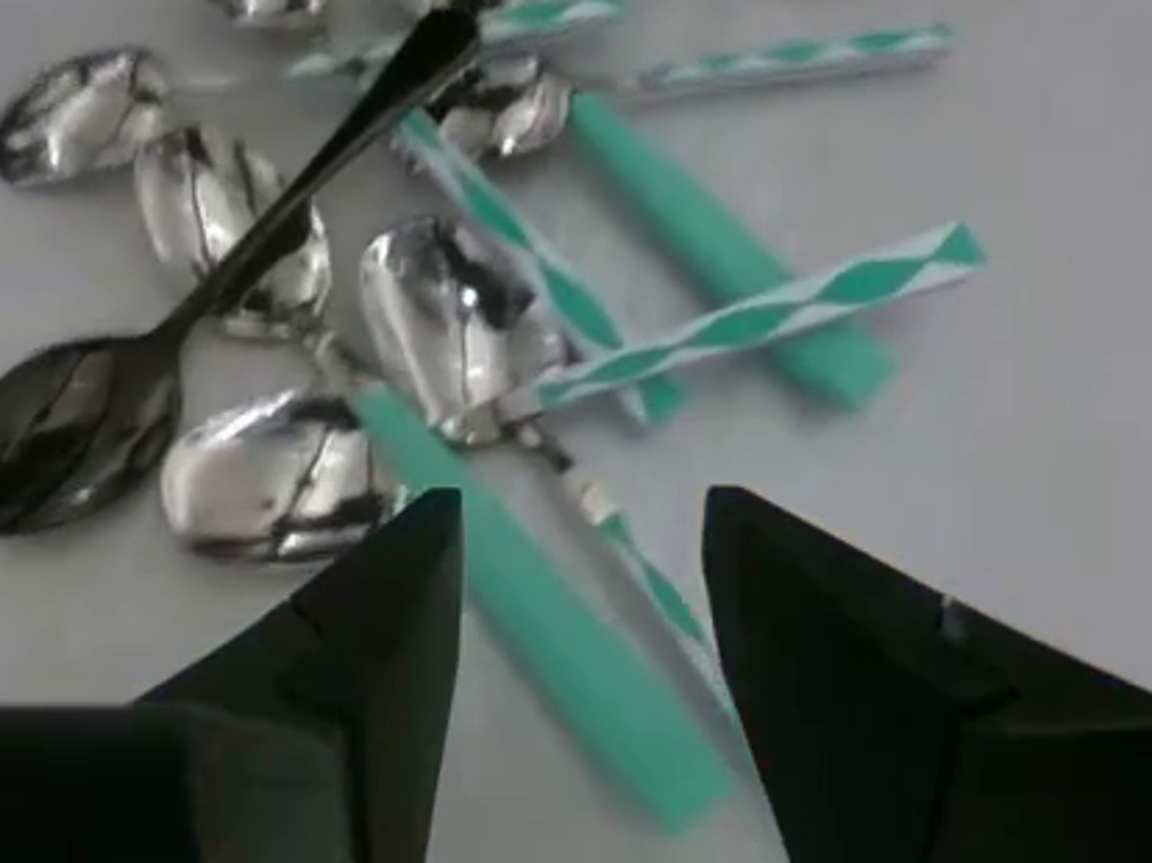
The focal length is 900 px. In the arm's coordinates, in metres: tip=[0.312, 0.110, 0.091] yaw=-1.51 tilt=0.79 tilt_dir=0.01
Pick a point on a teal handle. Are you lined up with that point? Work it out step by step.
Teal handle: at (560, 627)
Going straight down, the gripper lands at: (528, 621)
Gap right in the picture: about 0.006 m
Gap up in the picture: about -0.001 m
Picture right, in the arm's axes = (cos(yaw), sin(yaw)) = (cos(-1.51), sin(-1.51)) = (0.061, -0.998)
Picture up, in the arm's axes = (-sin(yaw), cos(yaw)) = (0.998, 0.061)
Move = gap right * picture right + gap up * picture up = 0.006 * (0.061, -0.998) + (-0.001) * (0.998, 0.061) = (-0.001, -0.006) m
Goal = tip + move = (0.312, 0.110) + (-0.001, -0.006) = (0.311, 0.104) m
Length of the move = sqrt((-0.001)^2 + (-0.006)^2) = 0.006 m
Lined up (within 0.02 m)? 0.006 < 0.02, so yes
